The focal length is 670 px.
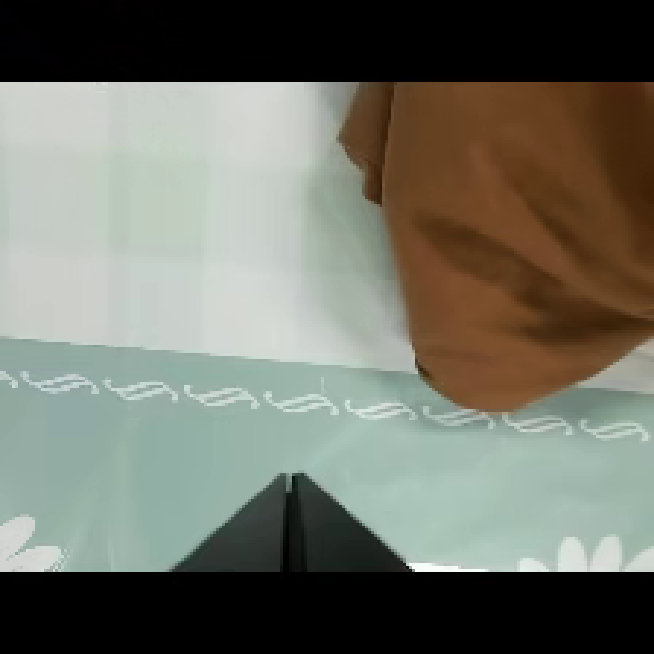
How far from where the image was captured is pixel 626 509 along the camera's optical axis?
0.327 m

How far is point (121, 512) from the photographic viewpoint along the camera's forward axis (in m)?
0.329

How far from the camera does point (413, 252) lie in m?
0.256

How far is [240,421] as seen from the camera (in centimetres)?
31.4

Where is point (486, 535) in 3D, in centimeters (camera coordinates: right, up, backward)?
(10.0, -8.6, -33.3)

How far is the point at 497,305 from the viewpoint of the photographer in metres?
0.258

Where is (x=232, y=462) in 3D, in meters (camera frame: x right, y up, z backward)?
(-0.025, -0.048, -0.321)

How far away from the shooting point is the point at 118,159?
0.909ft

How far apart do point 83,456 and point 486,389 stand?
0.188 metres

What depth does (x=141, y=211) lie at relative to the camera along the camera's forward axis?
0.284 meters

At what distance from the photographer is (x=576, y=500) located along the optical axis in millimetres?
326

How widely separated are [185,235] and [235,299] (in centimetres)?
3.5

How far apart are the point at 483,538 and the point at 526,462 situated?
0.149 feet

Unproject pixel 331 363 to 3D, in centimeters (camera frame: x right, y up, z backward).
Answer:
(2.2, 0.0, -30.6)

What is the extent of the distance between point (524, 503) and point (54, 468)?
0.228 meters

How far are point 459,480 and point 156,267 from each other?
175mm

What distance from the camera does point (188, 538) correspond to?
33.5cm

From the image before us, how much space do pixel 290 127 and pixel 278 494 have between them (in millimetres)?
164
